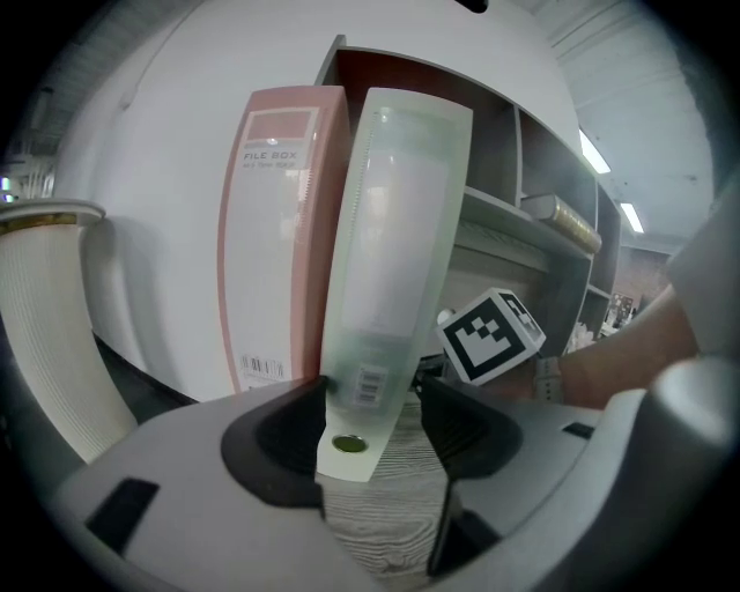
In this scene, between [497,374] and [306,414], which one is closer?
[306,414]

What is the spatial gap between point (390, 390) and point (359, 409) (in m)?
0.025

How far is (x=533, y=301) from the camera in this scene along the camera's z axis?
0.395 m

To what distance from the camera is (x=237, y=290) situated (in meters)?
0.083

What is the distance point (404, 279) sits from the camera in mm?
76

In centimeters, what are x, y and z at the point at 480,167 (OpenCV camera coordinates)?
(22.0, -26.0, 27.4)

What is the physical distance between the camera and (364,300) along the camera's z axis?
0.080 meters

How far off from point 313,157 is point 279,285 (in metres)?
0.066

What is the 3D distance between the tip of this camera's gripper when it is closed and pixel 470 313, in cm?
9.1

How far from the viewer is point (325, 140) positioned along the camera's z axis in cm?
6.7

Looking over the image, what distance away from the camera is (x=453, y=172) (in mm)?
64

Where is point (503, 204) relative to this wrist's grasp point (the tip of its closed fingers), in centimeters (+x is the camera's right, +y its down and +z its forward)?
(17.9, -18.3, 8.8)

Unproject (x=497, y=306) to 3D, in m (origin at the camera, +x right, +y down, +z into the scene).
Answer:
(0.104, 0.010, 0.127)

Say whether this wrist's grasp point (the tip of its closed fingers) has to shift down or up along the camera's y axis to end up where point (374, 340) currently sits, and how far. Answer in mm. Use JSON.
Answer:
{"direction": "up", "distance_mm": 31}

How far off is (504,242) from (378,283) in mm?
405

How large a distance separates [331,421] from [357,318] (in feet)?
0.252

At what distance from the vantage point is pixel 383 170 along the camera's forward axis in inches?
2.57

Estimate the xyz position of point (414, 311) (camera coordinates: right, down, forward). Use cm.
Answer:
(2.0, 0.8, 8.0)

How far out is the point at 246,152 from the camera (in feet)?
0.211

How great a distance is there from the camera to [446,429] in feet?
0.209

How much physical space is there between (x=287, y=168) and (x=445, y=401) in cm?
13.2

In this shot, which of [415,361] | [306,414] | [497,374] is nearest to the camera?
[306,414]

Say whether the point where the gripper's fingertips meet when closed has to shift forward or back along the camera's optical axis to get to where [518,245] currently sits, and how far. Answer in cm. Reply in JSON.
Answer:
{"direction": "forward", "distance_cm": 22.5}

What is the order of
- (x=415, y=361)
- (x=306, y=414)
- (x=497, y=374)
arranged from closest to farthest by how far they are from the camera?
(x=306, y=414) < (x=415, y=361) < (x=497, y=374)

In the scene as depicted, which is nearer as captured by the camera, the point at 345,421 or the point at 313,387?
the point at 313,387

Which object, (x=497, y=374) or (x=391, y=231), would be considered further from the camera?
(x=497, y=374)

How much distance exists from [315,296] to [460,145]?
0.354 feet
